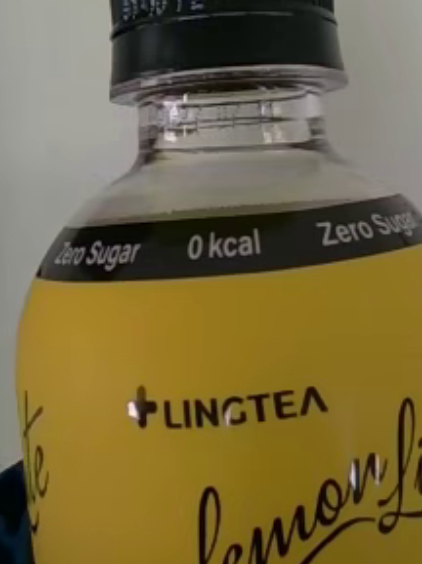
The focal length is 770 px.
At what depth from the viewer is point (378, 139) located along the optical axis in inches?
9.41

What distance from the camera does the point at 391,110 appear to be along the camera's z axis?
240 mm

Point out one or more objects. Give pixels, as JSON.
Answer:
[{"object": "Lemon Lite bottle", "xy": [256, 457]}]

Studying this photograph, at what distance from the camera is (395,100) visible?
0.240 m

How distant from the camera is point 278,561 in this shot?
0.089 m

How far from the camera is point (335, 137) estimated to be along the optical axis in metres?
0.240

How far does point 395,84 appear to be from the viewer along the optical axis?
240mm
